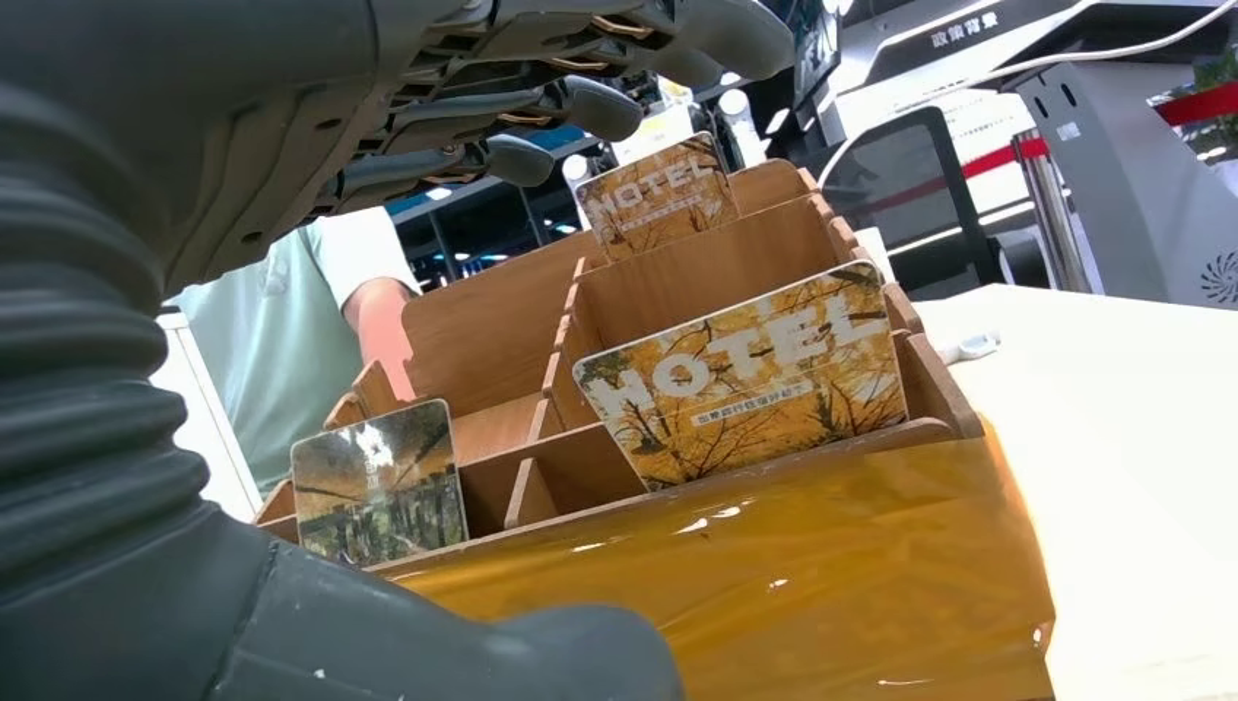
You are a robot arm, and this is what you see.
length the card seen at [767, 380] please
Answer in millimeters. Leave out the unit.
53
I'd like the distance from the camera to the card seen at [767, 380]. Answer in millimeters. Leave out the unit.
114
